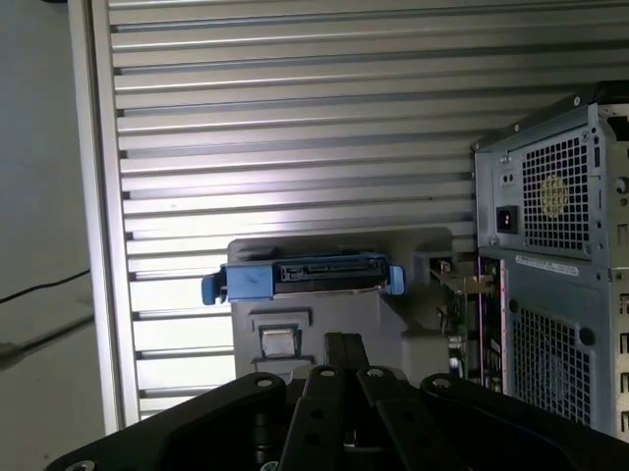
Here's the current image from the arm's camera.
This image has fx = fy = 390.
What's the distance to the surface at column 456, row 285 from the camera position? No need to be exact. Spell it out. thirty centimetres
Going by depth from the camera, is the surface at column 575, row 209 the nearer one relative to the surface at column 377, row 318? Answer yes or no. yes
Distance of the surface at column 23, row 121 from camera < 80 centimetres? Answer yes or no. no
